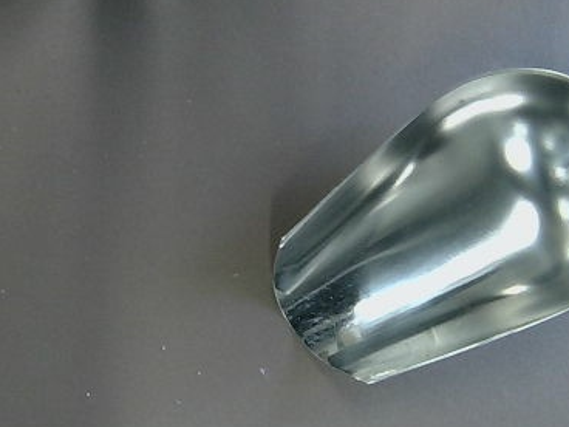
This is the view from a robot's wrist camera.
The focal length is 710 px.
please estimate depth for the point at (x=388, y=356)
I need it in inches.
11.7 inches.
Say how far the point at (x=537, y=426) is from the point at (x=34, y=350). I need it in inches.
8.7 inches.
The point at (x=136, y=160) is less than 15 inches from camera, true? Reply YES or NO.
YES.
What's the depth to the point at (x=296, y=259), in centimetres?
29.7 centimetres.
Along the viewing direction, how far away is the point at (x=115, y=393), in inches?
11.7 inches.
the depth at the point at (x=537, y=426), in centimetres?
32.0 centimetres.
